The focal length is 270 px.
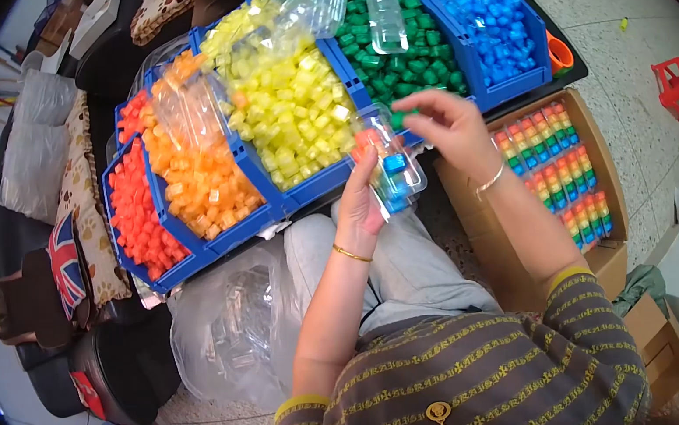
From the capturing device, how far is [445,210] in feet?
2.88

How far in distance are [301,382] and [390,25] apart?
53.9cm

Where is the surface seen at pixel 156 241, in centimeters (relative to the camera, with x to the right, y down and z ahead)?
(-38.3, 5.5, 46.3)

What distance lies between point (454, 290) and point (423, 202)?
1.573 feet

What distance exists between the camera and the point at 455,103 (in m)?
0.25

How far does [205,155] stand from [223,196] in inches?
3.08

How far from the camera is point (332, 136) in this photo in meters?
0.42

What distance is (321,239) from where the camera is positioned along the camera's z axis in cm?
48.7

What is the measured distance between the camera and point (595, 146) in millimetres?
410

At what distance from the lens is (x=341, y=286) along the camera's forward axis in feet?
1.15

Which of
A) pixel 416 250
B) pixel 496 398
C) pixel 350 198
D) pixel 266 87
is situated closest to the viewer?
pixel 496 398

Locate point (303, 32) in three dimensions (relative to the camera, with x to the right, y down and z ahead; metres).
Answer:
(-0.064, -0.283, 0.352)

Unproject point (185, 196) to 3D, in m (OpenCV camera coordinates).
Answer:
(-0.281, -0.031, 0.428)

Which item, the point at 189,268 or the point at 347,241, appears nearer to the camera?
the point at 347,241

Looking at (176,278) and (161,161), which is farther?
(176,278)

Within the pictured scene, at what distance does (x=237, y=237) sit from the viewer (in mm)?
473

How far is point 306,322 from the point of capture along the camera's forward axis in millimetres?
364

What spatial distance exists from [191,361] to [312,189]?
0.73 metres

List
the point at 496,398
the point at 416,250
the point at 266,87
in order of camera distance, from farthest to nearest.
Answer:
the point at 416,250 > the point at 266,87 > the point at 496,398

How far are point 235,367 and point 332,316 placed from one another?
71.7 centimetres

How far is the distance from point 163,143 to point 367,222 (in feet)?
1.32

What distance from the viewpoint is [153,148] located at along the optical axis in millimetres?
409
